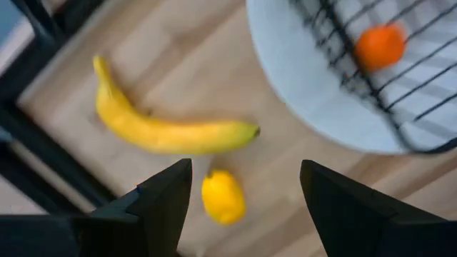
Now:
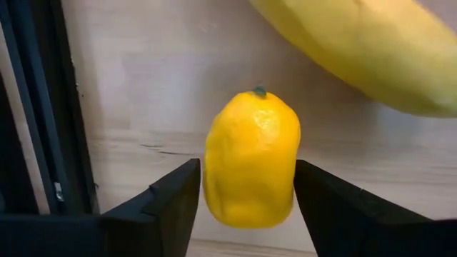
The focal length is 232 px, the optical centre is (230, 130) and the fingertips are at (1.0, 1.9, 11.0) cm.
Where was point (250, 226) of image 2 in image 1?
[231, 222]
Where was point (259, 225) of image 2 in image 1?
[233, 220]
